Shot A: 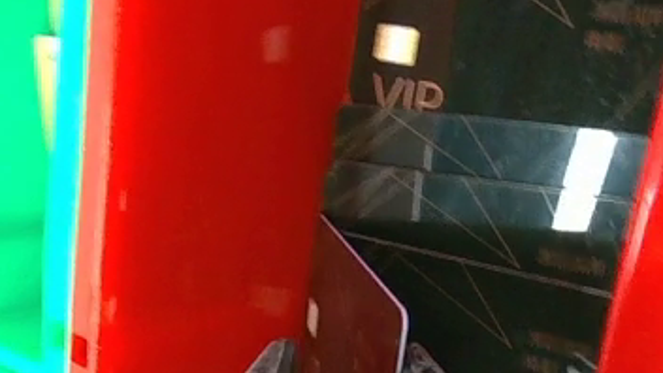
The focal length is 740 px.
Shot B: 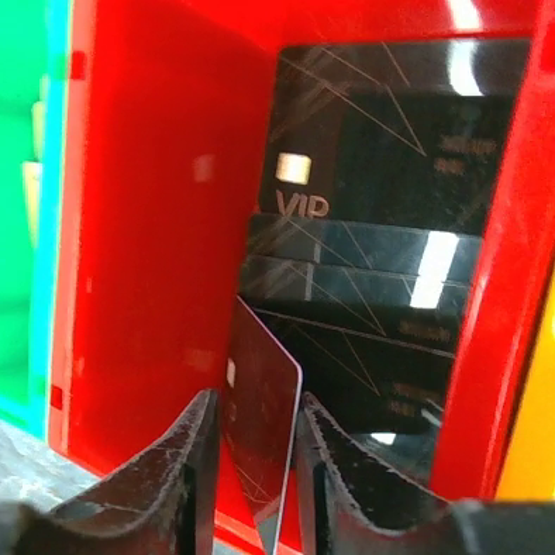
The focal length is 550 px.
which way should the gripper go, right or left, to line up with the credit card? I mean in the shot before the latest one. right
